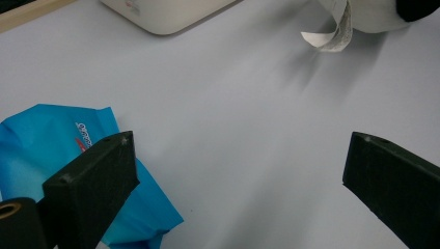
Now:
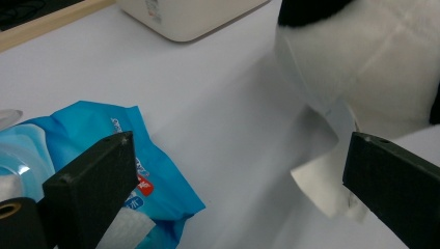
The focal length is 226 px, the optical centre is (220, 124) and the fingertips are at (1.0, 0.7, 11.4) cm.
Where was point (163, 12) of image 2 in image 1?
[142, 3]
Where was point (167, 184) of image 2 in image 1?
[140, 197]
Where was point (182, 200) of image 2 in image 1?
[156, 215]
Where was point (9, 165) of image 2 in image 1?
out of view
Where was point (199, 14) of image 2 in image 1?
[182, 3]
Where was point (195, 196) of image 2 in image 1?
[172, 209]
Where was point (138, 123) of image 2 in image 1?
[111, 128]
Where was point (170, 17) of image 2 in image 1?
[151, 7]
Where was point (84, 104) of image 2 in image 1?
[43, 107]
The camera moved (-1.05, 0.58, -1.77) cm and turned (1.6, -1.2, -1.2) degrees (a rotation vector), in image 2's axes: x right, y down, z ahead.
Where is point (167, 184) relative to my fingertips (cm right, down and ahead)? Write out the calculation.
In image 1: (140, 197)
Lens distortion: small
With the camera's turn undone = (140, 197) rotated by (-1.6, 1.2, 1.2) degrees = (143, 202)
Parallax in x = 143 - 167 = -24 px
Pixels from centre = 143 - 220 = -77 px
Depth = (focal length * move right - pixels from centre * move ahead) / parallax = (226 * (-1.05) - (-77) * (-1.77)) / (-24) = (-237.3 - 136.29) / (-24) = -373.59 / (-24) = 15.6 cm
Right of the camera = (x - centre x) * depth / focal length = (167 - 220) * 15.6 / 226 = -3.7 cm
Down from the camera = (y - centre y) * depth / focal length = (184 - 124) * 15.6 / 226 = 4.1 cm
From the fingertips = (right, down, depth) - fingertips = (-3.7, 4.1, 15.6) - (1.0, 0.7, 11.4) = (-4.7, 3.4, 4.2) cm
Would closing now pinch that exact spot? no
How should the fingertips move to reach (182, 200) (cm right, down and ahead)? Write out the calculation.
In image 1: (156, 215)
Lens distortion: small
With the camera's turn undone = (156, 215) rotated by (-1.6, 1.2, 1.2) degrees = (158, 221)
Parallax in x = 158 - 182 = -24 px
Pixels from centre = 158 - 220 = -62 px
Depth = (focal length * move right - pixels from centre * move ahead) / parallax = (226 * (-1.05) - (-62) * (-1.77)) / (-24) = (-237.3 - 109.74) / (-24) = -347.04 / (-24) = 14.5 cm
Right of the camera = (x - centre x) * depth / focal length = (182 - 220) * 14.5 / 226 = -2.4 cm
Down from the camera = (y - centre y) * depth / focal length = (200 - 124) * 14.5 / 226 = 4.9 cm
From the fingertips = (right, down, depth) - fingertips = (-2.4, 4.9, 14.5) - (1.0, 0.7, 11.4) = (-3.4, 4.2, 3.1) cm
Would closing now pinch that exact spot? no
